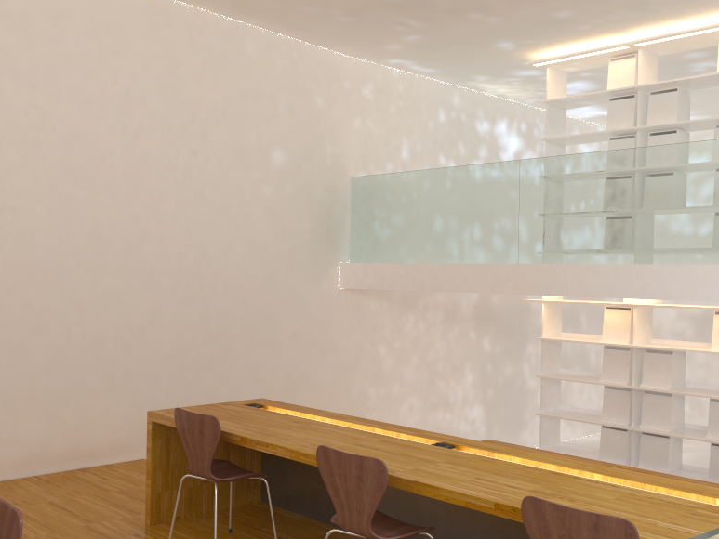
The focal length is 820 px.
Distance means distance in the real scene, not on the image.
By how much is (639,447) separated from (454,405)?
7.20 ft

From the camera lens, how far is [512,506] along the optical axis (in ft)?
8.87

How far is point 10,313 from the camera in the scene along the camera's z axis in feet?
17.6

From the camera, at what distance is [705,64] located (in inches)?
287

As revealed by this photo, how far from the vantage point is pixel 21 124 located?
5395 mm

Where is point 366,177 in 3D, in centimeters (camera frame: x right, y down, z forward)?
(6, -81, 721)

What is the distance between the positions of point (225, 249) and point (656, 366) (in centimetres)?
351

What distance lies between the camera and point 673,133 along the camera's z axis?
6.39 m

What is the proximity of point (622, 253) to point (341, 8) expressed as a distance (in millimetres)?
2758

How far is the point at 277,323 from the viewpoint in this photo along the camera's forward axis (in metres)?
6.82

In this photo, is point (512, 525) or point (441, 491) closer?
point (441, 491)

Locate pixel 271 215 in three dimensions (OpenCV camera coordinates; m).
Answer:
(-0.72, -0.44, 6.77)

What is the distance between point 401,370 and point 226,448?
3.30 m

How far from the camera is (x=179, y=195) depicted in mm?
6189

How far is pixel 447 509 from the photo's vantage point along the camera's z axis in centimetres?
385

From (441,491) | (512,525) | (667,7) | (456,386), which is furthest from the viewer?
(456,386)

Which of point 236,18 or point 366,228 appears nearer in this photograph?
point 236,18

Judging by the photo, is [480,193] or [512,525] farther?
[480,193]

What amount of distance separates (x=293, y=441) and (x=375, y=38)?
4.13 metres

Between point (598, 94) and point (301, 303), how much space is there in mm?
3019

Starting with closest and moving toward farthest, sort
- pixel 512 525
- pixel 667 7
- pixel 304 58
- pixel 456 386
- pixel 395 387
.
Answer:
pixel 512 525 < pixel 667 7 < pixel 304 58 < pixel 395 387 < pixel 456 386

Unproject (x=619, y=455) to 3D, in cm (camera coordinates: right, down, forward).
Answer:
(212, 152, 664)

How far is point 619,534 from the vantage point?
2264mm
